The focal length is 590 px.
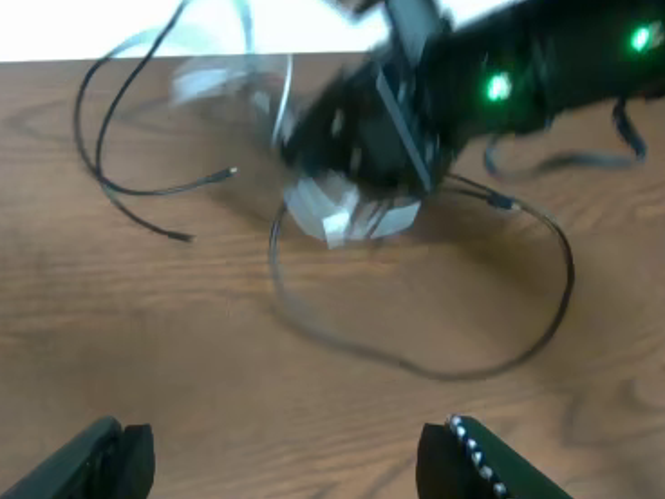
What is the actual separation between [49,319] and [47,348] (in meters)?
0.027

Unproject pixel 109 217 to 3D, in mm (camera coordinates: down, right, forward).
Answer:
(-31, -216, 552)

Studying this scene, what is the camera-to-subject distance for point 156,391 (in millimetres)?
470

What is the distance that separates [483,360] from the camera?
0.588 metres

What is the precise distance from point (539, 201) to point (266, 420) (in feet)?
1.525

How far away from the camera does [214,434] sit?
0.464m

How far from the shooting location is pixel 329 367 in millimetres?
531

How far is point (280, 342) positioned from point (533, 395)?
0.829ft

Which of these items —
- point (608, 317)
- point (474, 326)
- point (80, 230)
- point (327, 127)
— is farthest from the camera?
point (608, 317)

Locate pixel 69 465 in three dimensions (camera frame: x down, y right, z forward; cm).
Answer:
(2.8, -3.4, 7.4)

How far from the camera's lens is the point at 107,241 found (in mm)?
535

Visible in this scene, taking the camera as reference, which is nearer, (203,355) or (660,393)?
(203,355)

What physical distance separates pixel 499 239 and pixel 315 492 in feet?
1.223

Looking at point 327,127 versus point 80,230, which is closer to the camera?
point 327,127

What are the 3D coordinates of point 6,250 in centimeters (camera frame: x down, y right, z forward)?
(0.1, -28.9, 49.9)

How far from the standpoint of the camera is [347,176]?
1.059ft

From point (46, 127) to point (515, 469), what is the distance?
24.69 inches

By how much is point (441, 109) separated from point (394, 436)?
32.9cm

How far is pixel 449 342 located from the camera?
23.18 inches

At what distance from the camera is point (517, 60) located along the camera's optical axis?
257 millimetres

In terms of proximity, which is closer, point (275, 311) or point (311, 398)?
point (311, 398)

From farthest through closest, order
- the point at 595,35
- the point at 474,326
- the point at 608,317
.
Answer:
the point at 608,317 > the point at 474,326 > the point at 595,35

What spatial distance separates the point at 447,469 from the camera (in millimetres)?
96
